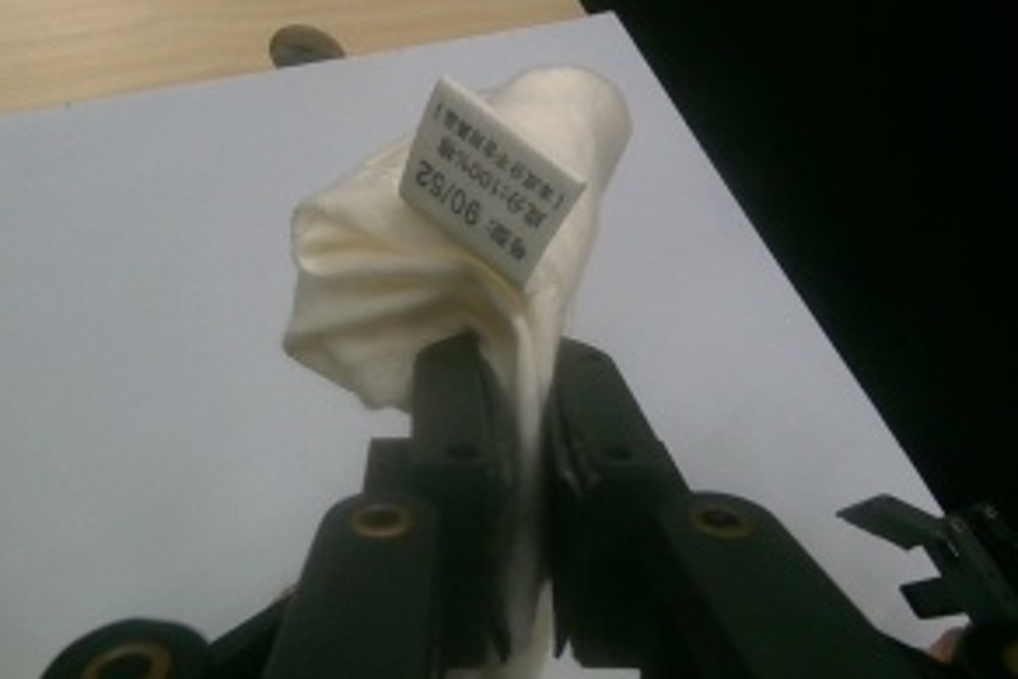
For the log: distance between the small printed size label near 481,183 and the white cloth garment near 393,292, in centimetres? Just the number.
2.3
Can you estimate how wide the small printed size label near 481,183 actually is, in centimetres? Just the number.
2.1
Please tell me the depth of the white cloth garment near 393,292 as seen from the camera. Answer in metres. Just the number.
0.109
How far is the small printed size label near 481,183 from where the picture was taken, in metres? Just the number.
0.093
